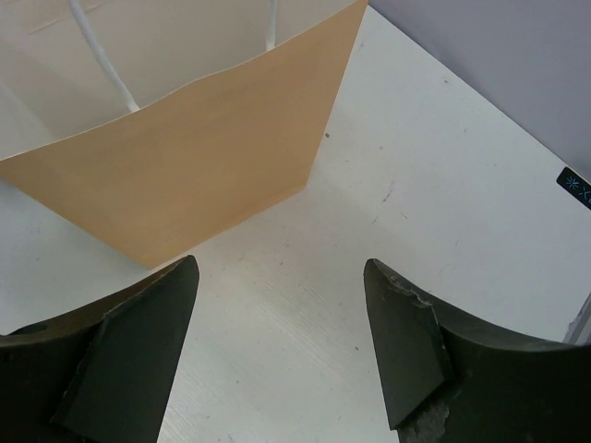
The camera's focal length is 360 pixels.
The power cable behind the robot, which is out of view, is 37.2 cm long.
Prompt: Out of point (381, 101) and point (199, 243), which one is the farther away?
Response: Point (381, 101)

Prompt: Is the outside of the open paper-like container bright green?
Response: No, it's tan brown.

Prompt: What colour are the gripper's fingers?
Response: The gripper's fingers are black.

Prompt: what depth is the bag at (186, 157) at
[cm]
Response: Roughly 22.7 cm

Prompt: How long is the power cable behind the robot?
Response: The power cable is 37.2 cm long.

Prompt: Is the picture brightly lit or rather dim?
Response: Rather dim

